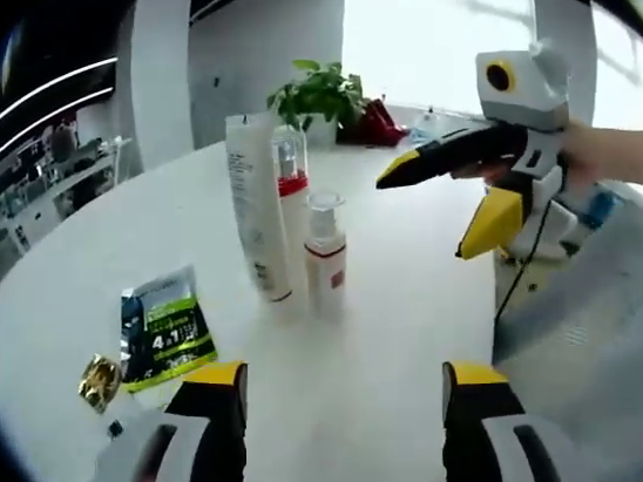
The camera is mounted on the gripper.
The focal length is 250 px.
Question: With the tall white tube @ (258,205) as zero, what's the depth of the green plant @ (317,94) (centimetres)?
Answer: 58.9 cm.

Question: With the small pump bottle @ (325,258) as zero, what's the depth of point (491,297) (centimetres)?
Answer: 5.3 cm.

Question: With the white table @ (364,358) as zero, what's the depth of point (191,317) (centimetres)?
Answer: 3.7 cm.

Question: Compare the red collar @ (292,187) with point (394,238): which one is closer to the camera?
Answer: The red collar @ (292,187).

